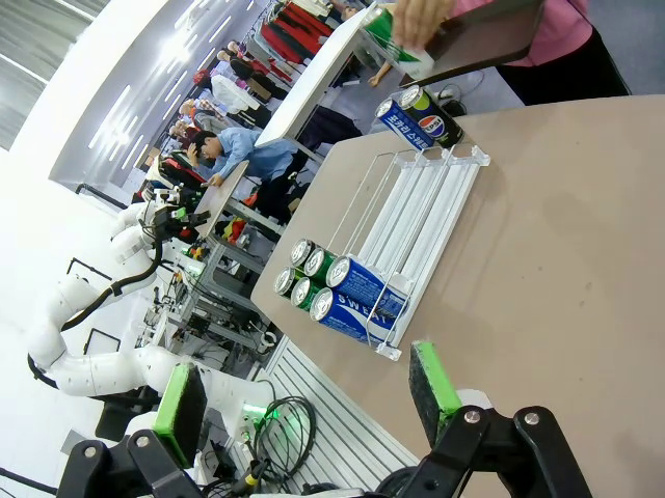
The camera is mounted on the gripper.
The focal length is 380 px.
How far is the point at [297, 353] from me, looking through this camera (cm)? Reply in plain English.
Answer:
About 109 cm from the camera.
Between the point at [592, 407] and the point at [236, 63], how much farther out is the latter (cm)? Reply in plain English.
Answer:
Approximately 439 cm.
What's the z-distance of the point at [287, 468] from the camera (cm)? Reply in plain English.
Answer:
Somewhere near 86 cm.
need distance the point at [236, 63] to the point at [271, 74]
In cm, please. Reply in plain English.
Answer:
I'd say 53 cm.
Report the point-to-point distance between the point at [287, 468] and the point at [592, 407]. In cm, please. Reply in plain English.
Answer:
They're about 78 cm apart.
